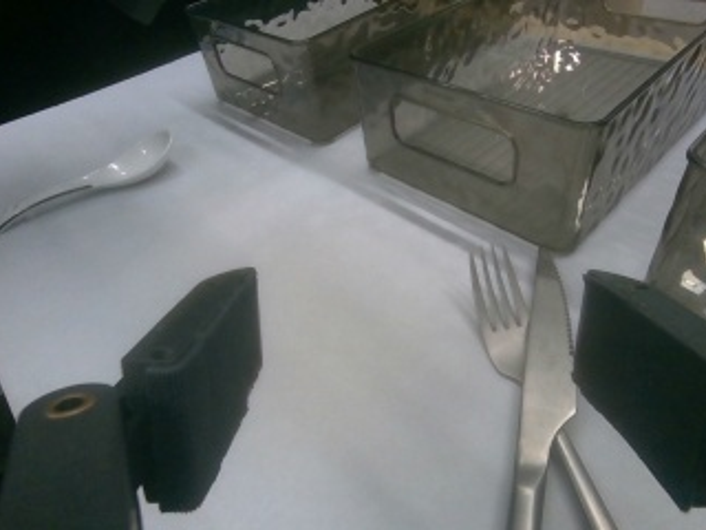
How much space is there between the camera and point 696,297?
195mm

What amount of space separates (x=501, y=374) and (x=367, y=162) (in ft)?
0.608

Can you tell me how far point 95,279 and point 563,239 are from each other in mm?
264

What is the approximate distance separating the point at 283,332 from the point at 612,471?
15.2cm

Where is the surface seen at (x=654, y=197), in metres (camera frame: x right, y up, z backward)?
(0.175, 0.039, -0.270)

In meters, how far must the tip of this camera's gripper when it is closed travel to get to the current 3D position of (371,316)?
0.127

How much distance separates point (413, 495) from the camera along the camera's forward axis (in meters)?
0.175

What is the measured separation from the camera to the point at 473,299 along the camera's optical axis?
0.776 ft

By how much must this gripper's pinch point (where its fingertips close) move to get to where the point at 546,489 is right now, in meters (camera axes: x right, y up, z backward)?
(0.056, -0.072, -0.057)

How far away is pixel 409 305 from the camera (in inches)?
9.41

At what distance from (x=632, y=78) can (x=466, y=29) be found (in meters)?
0.144

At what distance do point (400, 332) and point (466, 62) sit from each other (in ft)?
0.760

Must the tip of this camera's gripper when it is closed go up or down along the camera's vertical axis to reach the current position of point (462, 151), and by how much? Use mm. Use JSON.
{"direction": "up", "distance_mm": 73}

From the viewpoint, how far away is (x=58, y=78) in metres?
0.788

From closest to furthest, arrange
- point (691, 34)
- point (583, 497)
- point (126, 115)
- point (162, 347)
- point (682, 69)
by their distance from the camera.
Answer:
point (162, 347), point (583, 497), point (682, 69), point (691, 34), point (126, 115)

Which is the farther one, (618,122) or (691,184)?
(618,122)

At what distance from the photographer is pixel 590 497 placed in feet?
0.528

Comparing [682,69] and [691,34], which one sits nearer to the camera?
[682,69]

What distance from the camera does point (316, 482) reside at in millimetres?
184

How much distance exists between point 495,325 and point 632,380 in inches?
5.61

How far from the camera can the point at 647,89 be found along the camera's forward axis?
0.702 ft

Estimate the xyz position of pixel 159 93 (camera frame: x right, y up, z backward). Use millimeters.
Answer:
(-185, 165, -468)

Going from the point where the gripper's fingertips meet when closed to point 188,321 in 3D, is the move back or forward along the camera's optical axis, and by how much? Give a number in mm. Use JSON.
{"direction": "back", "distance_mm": 34}

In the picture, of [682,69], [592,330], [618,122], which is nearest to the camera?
[592,330]

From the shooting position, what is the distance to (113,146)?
402 millimetres

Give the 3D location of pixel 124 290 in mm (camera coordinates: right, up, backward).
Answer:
(-130, -14, -277)

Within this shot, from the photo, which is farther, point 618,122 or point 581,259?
point 581,259
